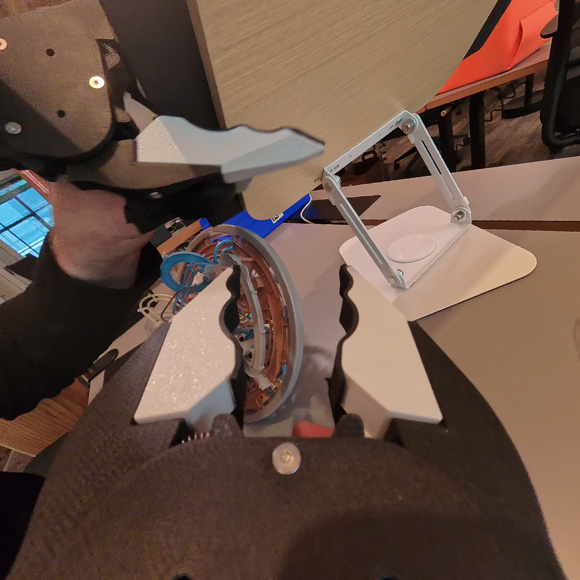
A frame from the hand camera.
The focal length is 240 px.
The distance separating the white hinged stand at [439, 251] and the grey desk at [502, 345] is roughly 5.9 inches.
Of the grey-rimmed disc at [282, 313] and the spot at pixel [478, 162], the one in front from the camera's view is the grey-rimmed disc at [282, 313].
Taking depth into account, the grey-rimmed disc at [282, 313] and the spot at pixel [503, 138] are 116.2 inches apart.
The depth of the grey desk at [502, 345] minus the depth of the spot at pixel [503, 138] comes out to -74.4 inches.
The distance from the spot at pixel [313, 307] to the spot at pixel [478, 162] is 78.2 inches.
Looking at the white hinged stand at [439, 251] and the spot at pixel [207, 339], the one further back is the white hinged stand at [439, 251].
